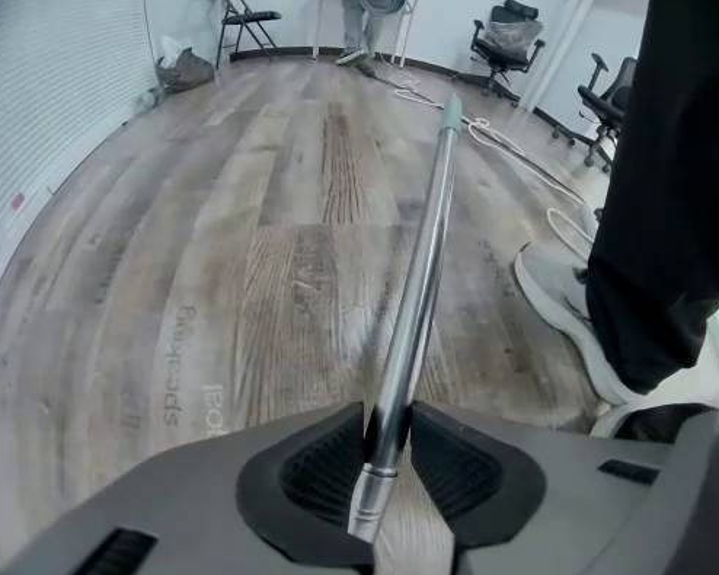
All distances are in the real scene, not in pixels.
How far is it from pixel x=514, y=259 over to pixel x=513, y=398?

20.5 cm

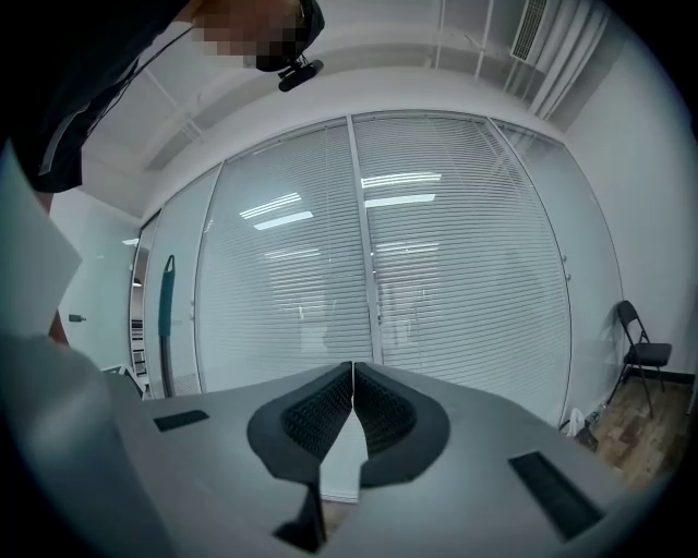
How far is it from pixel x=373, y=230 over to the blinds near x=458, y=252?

36.6 cm

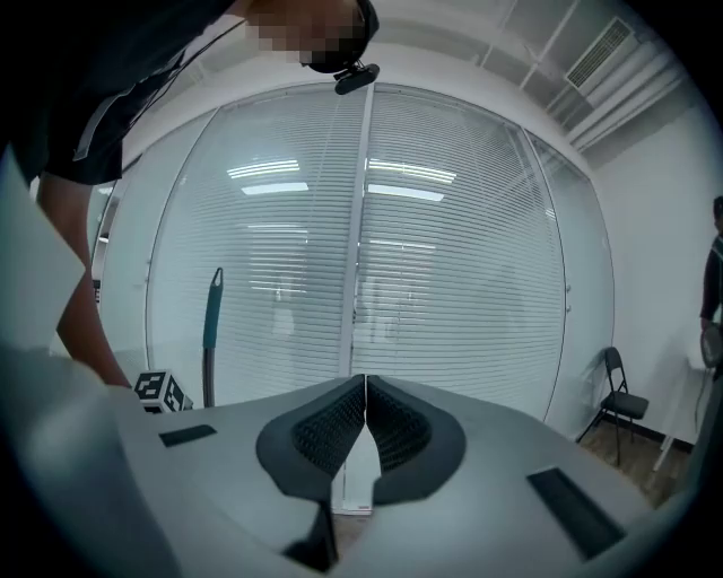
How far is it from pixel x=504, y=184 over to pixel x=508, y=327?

64.9 cm

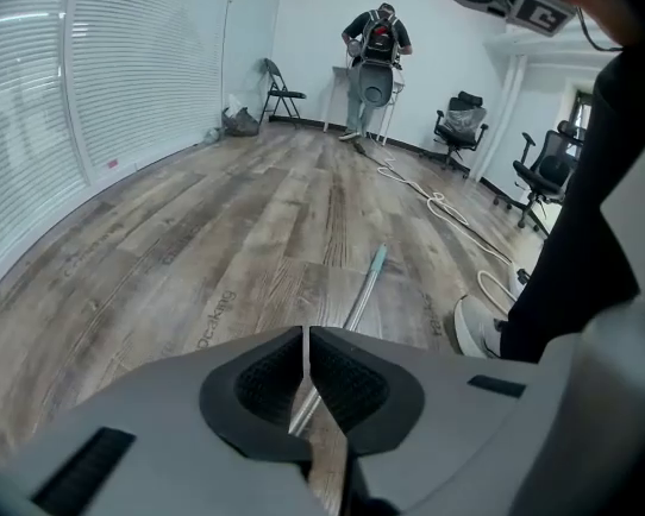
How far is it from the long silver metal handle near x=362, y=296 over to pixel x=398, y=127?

269.5 cm

